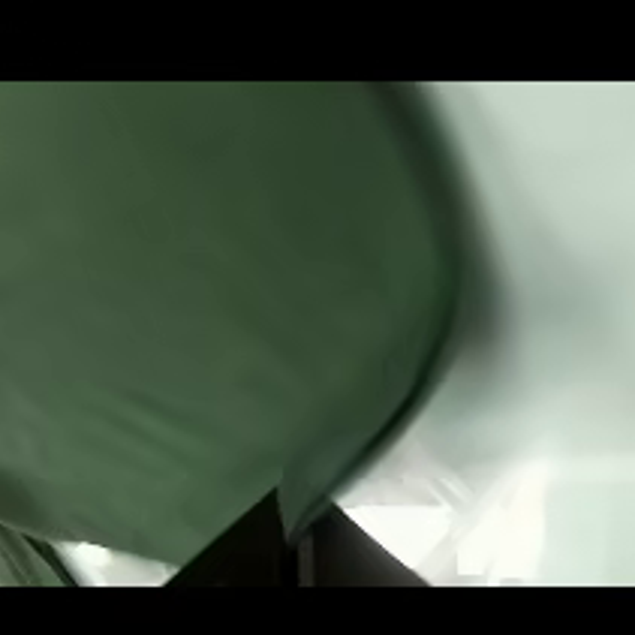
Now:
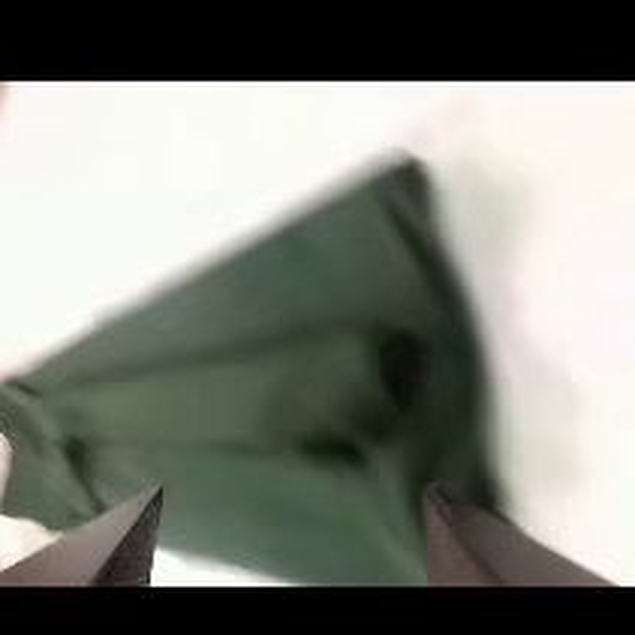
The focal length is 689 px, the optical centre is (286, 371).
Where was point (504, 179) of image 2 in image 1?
out of view
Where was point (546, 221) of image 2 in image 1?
out of view
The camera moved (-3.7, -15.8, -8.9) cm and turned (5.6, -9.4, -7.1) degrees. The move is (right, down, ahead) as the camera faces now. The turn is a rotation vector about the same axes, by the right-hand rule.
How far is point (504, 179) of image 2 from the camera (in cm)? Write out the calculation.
Same point in image 1: out of view, so can't triangulate
Estimated depth ≈ 19.3 cm
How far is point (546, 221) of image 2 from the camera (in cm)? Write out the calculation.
Same point in image 1: out of view, so can't triangulate
Estimated depth ≈ 18.7 cm
